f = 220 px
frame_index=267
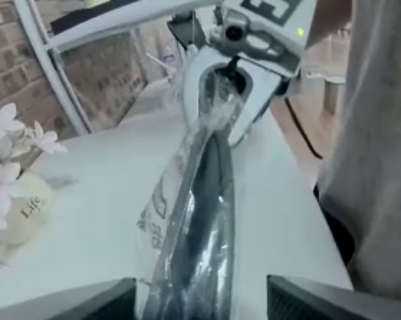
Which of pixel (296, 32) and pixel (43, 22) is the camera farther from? pixel (43, 22)
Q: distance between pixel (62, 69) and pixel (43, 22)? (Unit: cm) around 20.7 centimeters
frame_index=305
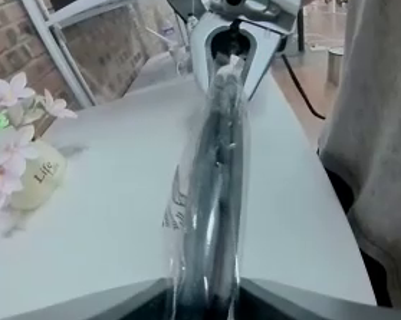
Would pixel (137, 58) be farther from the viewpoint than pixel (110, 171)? yep
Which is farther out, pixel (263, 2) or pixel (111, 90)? pixel (111, 90)
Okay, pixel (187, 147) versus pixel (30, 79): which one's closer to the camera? pixel (187, 147)
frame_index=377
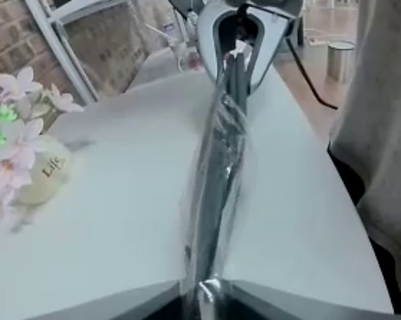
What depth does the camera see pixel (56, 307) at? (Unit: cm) around 18.3 centimeters
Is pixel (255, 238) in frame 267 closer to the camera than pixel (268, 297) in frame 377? nope
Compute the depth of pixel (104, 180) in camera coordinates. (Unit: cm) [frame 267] around 36.0 centimeters
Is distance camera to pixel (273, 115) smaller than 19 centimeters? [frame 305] nope
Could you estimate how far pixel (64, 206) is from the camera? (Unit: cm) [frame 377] around 29.6 centimeters
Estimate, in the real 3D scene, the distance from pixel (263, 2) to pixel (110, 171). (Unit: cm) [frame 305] around 31.0 centimeters
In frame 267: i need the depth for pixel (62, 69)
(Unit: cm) around 57.1 centimeters
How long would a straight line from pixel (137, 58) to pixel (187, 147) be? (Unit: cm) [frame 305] around 116.5 centimeters
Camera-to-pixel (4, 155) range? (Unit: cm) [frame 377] around 20.8 centimeters
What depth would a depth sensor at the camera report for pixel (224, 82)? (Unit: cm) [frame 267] around 23.5 centimeters
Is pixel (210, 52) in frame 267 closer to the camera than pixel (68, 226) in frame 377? yep
